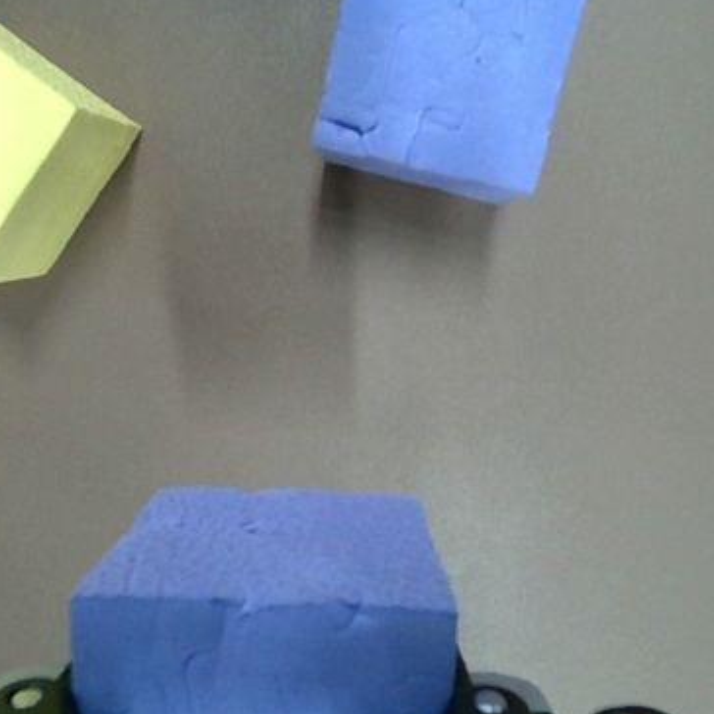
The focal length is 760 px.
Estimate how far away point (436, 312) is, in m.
0.271
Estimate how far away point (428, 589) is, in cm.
11.7
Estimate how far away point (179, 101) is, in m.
0.262
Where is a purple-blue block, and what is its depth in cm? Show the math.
Pixel: (267, 634)
Endpoints: (73, 660), (454, 660)
Apparent size = 454 - 73 = 381 px
Actual size ≈ 5.7 cm
Distance = focal length × actual size / apparent size = 760 × 5.7 / 381 = 11.4 cm
